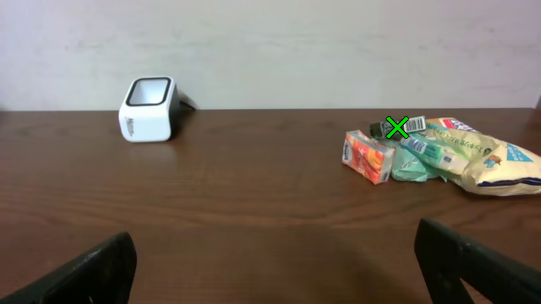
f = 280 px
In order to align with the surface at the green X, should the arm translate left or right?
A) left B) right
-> B
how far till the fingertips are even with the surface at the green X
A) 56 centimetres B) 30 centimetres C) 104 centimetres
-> B
